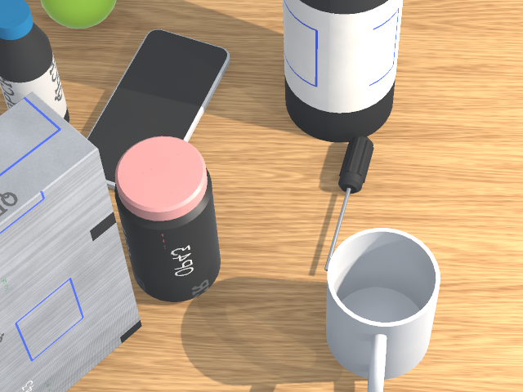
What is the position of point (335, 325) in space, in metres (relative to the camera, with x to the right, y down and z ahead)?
(0.051, 0.089, 0.858)

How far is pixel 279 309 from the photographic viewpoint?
92.2 centimetres

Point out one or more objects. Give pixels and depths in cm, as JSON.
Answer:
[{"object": "mug", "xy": [381, 293], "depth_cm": 92.3}, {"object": "bottle", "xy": [27, 59], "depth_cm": 92.8}]

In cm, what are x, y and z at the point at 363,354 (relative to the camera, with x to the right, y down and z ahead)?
(7.0, 10.8, 86.0)

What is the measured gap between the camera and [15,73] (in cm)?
93.4

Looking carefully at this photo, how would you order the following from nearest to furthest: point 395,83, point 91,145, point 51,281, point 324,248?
point 91,145 → point 51,281 → point 324,248 → point 395,83

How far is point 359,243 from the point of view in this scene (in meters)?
0.866

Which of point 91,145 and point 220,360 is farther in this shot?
point 220,360

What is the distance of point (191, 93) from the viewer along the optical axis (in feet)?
3.353

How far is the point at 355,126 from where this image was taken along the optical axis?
3.234ft

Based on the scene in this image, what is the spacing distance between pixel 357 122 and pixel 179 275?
0.649ft

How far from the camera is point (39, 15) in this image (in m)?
1.083

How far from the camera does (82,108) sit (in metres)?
1.028

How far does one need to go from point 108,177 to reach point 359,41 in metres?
0.228

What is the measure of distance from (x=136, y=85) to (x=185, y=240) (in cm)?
21.8

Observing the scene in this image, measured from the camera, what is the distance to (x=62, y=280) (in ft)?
2.592

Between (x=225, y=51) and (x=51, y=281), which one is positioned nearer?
(x=51, y=281)

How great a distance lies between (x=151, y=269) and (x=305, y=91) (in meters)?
0.188
